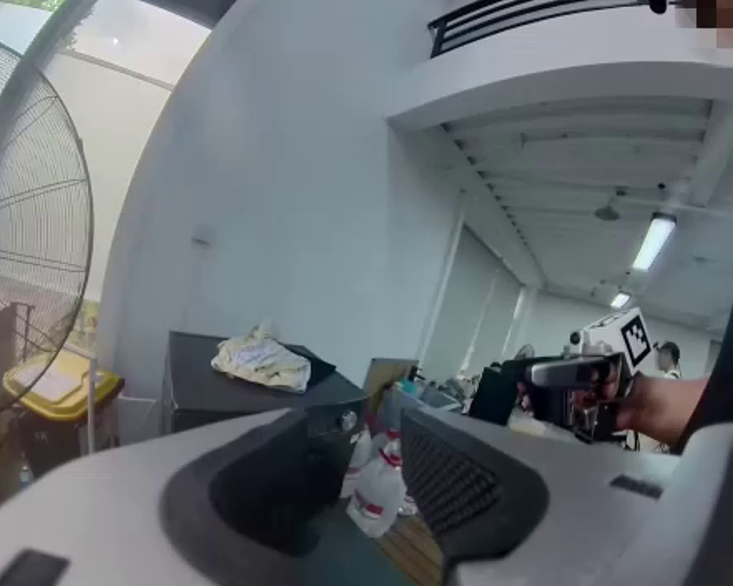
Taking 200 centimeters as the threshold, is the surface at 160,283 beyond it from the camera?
No.
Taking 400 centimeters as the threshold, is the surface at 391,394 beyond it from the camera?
No.
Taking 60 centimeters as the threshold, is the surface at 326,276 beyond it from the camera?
Yes.
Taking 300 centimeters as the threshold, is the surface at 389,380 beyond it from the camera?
No.
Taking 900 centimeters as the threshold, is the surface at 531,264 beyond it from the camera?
No.
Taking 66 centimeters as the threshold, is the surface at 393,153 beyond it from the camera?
Yes.
